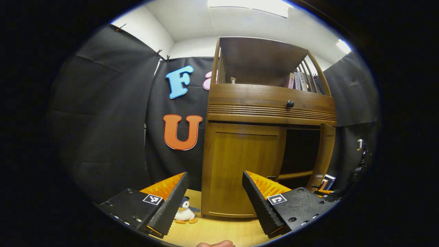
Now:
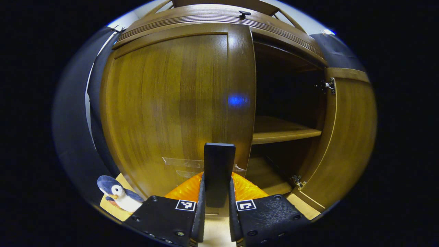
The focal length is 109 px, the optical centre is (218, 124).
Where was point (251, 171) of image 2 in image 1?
hidden
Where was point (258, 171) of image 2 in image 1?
hidden
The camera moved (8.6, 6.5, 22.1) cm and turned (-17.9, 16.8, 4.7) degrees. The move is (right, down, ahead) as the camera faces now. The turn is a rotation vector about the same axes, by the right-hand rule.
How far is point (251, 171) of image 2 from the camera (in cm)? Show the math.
Match in image 1: hidden, so can't triangulate
Depth ≈ 44.1 cm
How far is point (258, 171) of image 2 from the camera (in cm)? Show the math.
Match in image 1: hidden, so can't triangulate
Depth ≈ 43.8 cm
